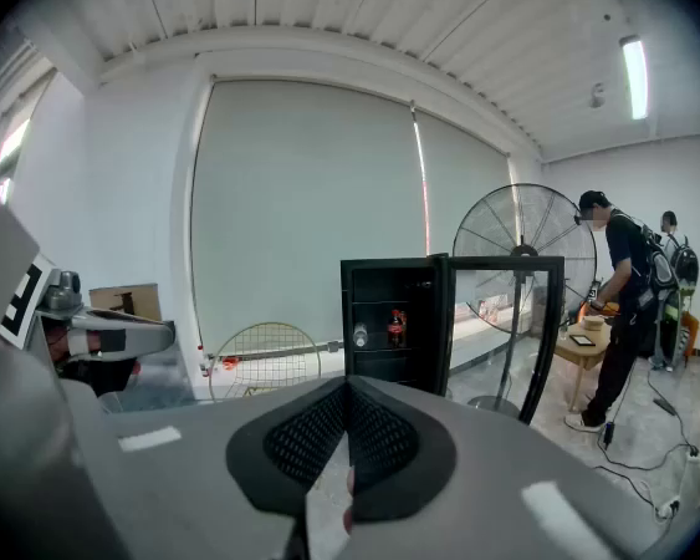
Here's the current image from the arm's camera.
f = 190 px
What's nearer the camera in this picture, the surface at <238, 245> or the open fridge @ <350, 347>?
the open fridge @ <350, 347>
Tell me the distance between the surface at <281, 156> and the open fridge @ <350, 347>. [inches] A rough figure will do.
51 in
How far away does the surface at <371, 254> sit from the point where this was shot? [inches] A rough figure will do.
55 in
Which one is deeper in the image, the surface at <389, 174> or the surface at <495, 252>?
the surface at <389, 174>
